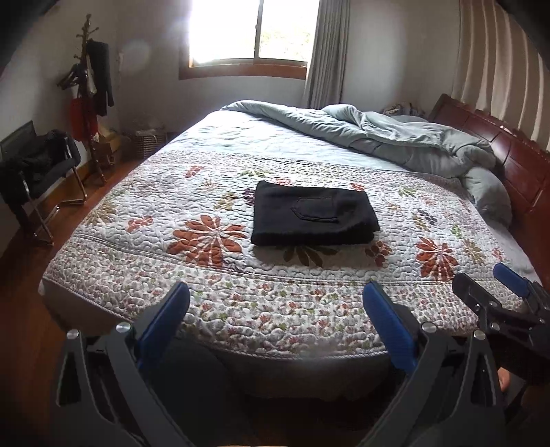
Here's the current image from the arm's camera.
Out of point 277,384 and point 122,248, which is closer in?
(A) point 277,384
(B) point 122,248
(A) point 277,384
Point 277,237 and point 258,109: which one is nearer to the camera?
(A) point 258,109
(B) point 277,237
(B) point 277,237
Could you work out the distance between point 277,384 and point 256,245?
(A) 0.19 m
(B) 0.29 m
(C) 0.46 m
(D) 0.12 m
(B) 0.29 m
